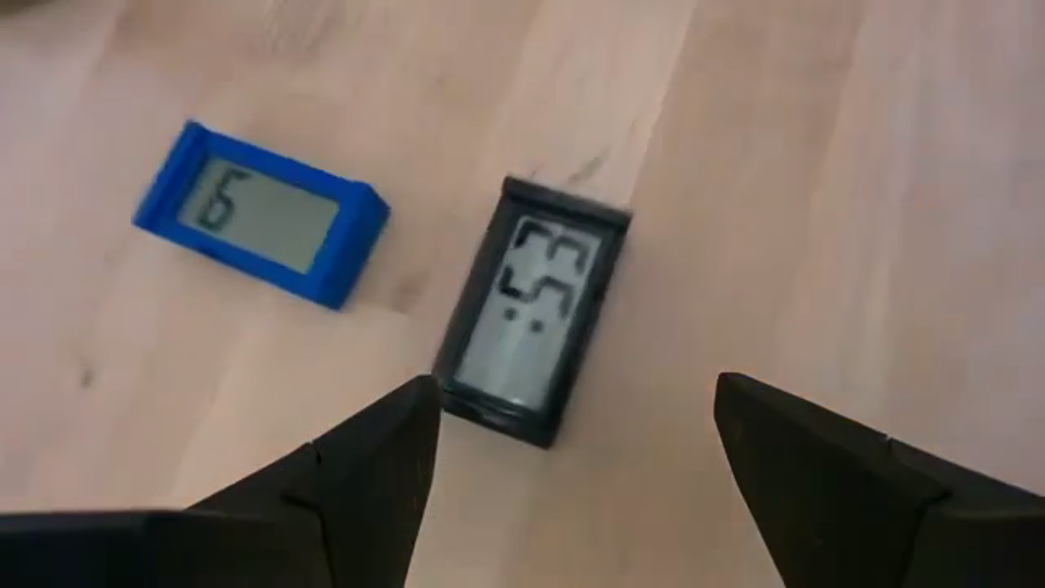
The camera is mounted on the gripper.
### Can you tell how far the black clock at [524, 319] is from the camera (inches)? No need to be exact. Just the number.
5

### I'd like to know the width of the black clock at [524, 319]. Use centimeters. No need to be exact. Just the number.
3

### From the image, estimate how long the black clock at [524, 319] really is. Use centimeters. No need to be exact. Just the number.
6

